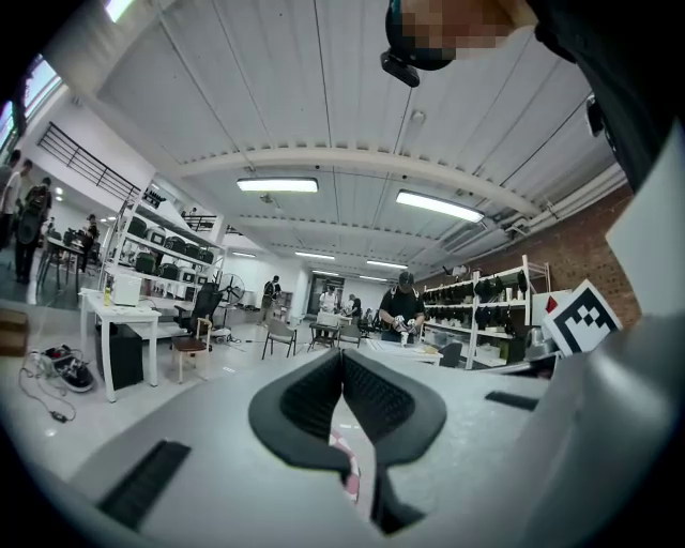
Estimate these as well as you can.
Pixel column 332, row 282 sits 498.4 cm from the camera.
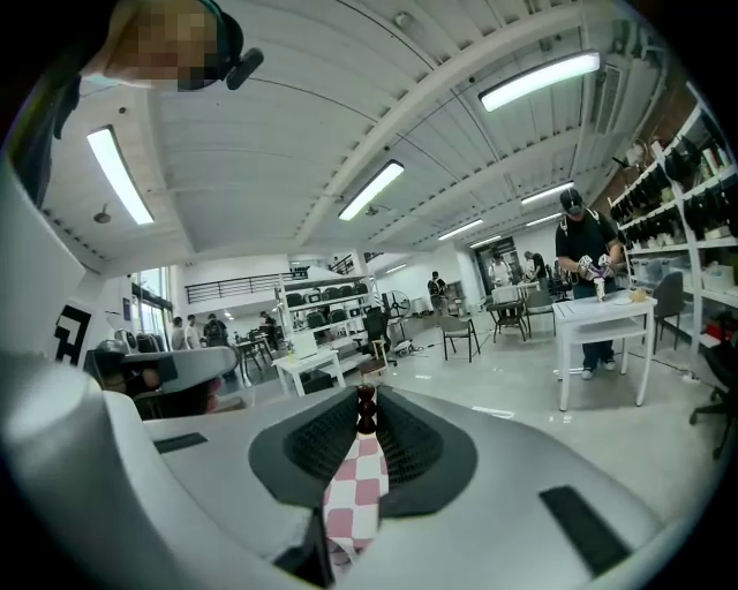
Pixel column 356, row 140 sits 145.7 cm from the camera.
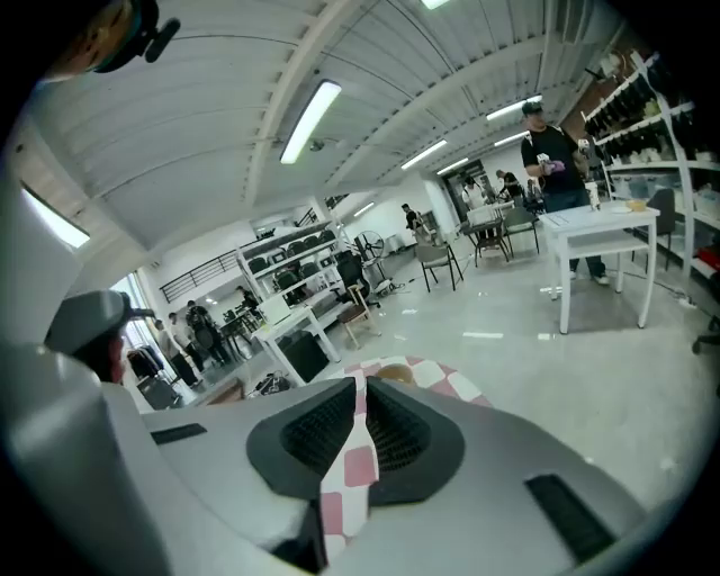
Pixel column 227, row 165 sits 156.0 cm from the camera.
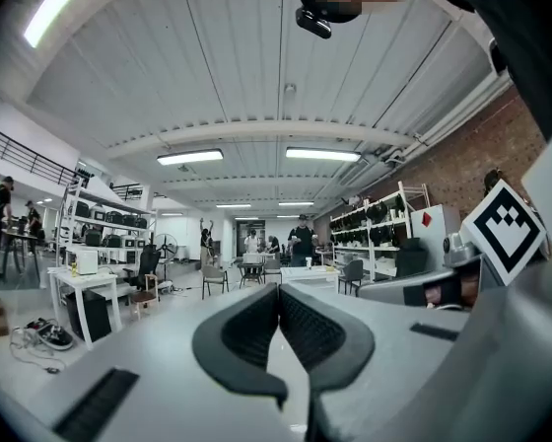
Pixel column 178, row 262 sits 477.4 cm from the camera.
